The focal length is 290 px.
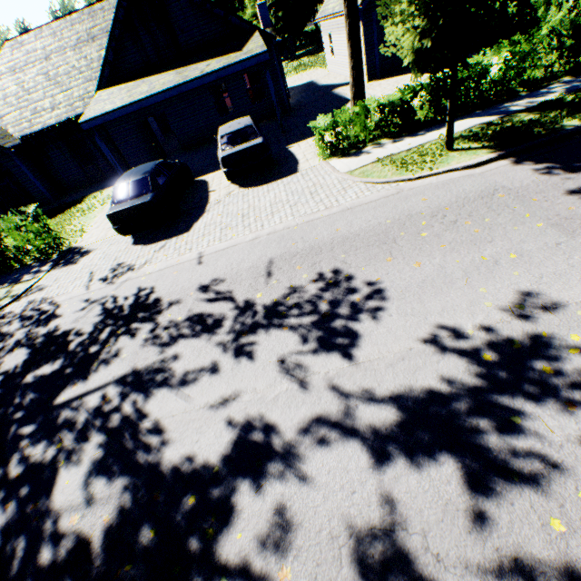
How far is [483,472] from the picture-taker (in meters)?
2.93

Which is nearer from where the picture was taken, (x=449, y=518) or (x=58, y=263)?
(x=449, y=518)

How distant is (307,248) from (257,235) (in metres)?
1.72

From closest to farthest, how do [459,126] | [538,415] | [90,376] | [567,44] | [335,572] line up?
[335,572]
[538,415]
[90,376]
[459,126]
[567,44]

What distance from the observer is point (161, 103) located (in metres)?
16.5

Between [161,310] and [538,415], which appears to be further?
[161,310]

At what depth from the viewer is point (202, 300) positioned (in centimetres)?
633

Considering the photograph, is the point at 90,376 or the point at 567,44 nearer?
the point at 90,376

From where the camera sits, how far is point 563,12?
13.4 m

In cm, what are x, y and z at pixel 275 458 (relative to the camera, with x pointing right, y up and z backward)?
(-18, -207, -357)

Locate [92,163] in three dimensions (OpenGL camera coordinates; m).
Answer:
(-12.34, 7.88, -18.08)

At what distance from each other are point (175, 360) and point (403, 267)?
14.7 feet

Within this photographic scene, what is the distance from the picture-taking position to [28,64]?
56.4 feet

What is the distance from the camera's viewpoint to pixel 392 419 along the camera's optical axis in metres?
3.52

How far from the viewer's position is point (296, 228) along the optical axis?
7371 mm

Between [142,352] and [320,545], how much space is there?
4441 millimetres

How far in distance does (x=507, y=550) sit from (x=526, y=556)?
5.3 inches

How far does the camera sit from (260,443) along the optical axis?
3758 mm

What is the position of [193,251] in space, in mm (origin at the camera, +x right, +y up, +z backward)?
(-2668, 1065, -8016)

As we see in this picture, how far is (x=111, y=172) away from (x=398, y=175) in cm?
1843

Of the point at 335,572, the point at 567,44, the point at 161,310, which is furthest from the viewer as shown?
the point at 567,44

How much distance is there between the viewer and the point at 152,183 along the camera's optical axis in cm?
930

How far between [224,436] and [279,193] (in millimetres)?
7259
